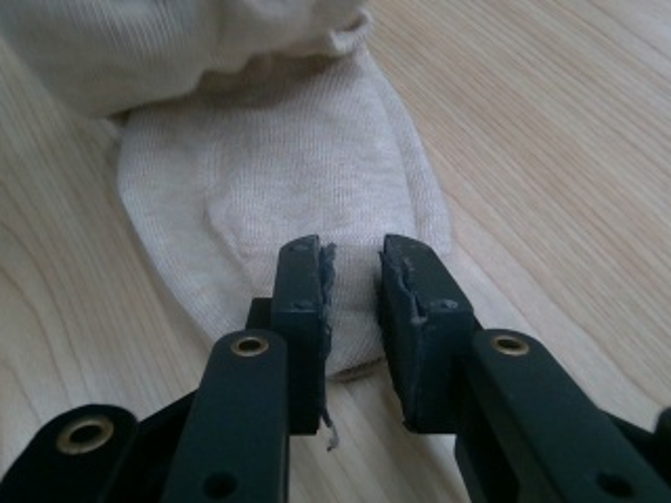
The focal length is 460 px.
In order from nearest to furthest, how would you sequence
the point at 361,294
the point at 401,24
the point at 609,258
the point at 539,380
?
the point at 539,380 < the point at 361,294 < the point at 609,258 < the point at 401,24

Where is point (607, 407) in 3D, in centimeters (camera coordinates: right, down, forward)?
(5.9, 3.4, 10.1)

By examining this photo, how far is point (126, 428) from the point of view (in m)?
0.056

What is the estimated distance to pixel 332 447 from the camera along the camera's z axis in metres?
0.100

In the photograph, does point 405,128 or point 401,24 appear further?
point 401,24

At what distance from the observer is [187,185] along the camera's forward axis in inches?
4.52

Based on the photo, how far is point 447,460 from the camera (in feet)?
0.323

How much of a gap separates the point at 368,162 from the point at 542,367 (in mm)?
61

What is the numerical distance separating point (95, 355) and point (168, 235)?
38 mm

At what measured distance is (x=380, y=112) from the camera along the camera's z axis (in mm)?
121

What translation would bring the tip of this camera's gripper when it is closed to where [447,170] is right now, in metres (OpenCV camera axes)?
(0.028, -0.030, 0.021)

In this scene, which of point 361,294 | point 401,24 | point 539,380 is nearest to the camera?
point 539,380

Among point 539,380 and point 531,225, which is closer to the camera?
point 539,380

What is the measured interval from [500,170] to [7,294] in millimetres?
144

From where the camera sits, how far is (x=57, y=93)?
12.3 cm

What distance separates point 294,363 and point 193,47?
3.44 inches

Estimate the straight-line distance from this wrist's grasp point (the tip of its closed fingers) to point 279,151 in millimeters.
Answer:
36

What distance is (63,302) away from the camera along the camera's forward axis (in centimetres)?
12.2

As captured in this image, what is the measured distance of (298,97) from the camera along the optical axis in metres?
0.125

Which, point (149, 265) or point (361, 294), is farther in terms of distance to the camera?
point (149, 265)

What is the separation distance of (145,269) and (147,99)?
0.046 metres

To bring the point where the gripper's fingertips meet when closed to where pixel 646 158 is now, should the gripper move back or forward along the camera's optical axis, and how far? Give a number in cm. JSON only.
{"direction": "forward", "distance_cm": 1.9}

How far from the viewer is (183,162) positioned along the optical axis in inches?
4.68

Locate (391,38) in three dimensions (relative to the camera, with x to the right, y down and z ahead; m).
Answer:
(0.019, -0.075, 0.161)

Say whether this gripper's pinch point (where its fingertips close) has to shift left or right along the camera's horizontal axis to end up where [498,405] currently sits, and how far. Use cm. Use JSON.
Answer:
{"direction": "right", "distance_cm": 1.7}

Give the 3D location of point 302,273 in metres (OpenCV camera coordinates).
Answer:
(-0.006, 0.004, 0.080)
